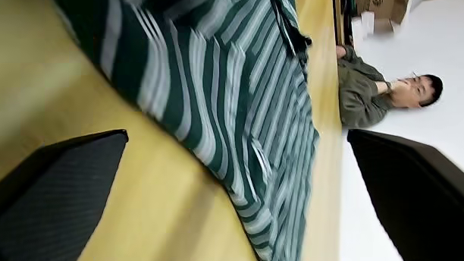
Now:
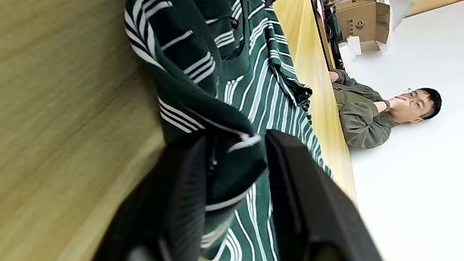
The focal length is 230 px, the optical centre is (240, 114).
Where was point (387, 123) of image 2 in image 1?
[384, 105]
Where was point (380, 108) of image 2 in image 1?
[381, 88]
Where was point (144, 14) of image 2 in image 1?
out of view
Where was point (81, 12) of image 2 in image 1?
out of view
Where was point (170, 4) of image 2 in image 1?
out of view
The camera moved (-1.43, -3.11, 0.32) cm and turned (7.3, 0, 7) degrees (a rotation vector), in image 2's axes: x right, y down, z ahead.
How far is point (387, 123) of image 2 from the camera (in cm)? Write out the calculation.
Same point in image 1: (384, 105)
Lens distortion: small
Corrected for the turn = (384, 105) rotated by (-7.3, 0, -7) degrees = (383, 117)
Shift in y = 117 - 123 = -6 px, too small to triangulate
Depth ≈ 113.5 cm
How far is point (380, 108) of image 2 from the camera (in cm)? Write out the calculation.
Same point in image 1: (381, 88)
Lens distortion: small
Corrected for the turn = (381, 88) rotated by (-7.3, 0, -7) degrees = (377, 101)
Shift in y = 101 - 108 = -7 px, too small to triangulate
Depth ≈ 114.7 cm
